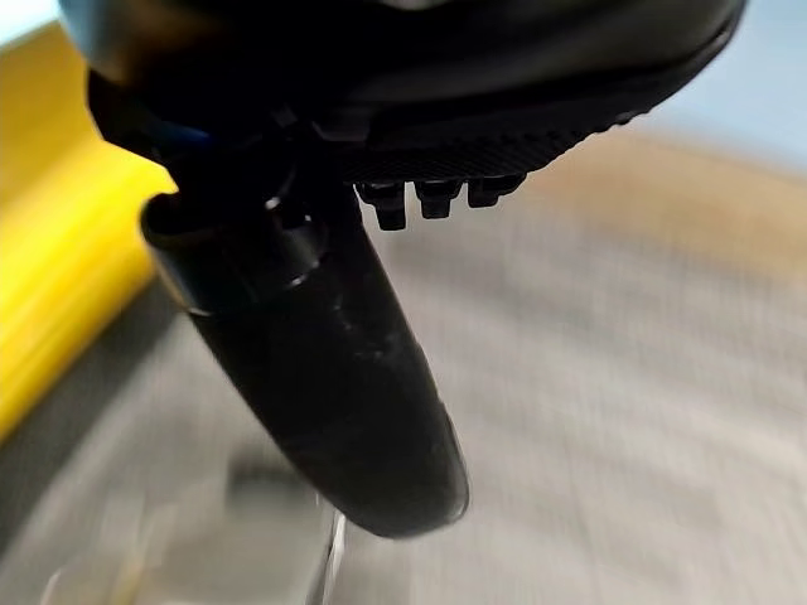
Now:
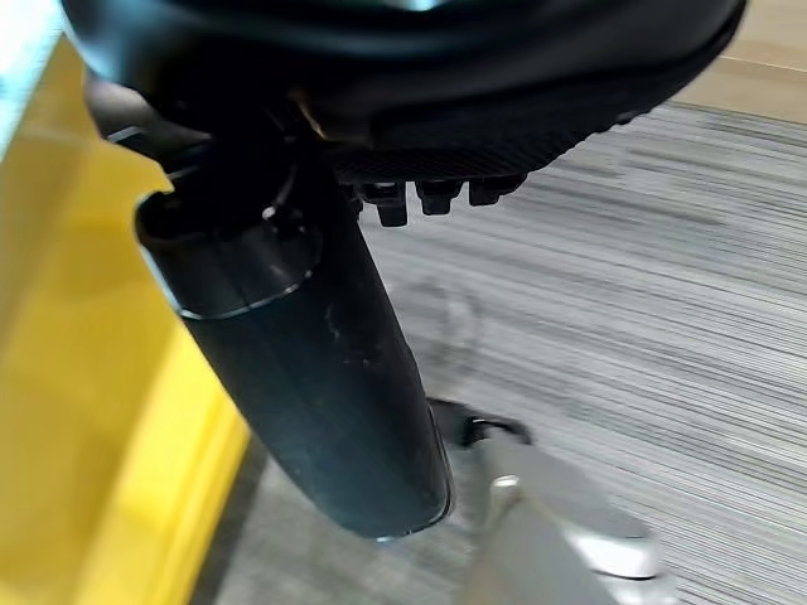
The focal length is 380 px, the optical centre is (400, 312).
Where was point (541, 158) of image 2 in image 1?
on the gripper
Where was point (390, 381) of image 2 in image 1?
on the gripper
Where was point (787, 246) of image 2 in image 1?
[654, 361]
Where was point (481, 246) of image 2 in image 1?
hidden
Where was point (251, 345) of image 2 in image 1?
on the gripper
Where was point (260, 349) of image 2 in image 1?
on the gripper
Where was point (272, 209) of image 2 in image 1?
on the gripper
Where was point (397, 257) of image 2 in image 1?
hidden
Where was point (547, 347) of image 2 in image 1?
hidden
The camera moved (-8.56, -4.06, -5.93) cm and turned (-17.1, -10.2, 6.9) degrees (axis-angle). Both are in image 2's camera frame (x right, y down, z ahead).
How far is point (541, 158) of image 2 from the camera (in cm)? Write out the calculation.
Same point in image 1: it moves with the camera, so can't triangulate
Estimated depth ≈ 6.7 cm
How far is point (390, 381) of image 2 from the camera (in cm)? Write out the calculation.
Same point in image 1: it moves with the camera, so can't triangulate
Estimated depth ≈ 8.0 cm
